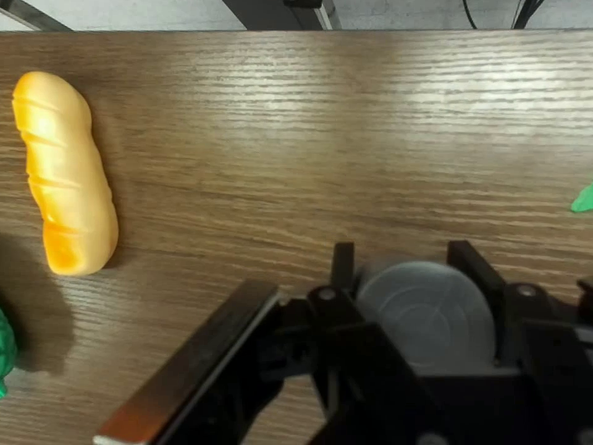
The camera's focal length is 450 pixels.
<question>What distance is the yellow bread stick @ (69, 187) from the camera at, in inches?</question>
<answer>Roughly 8.6 in from the viewpoint.</answer>
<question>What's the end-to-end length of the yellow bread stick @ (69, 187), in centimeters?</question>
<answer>Roughly 10.1 cm.</answer>
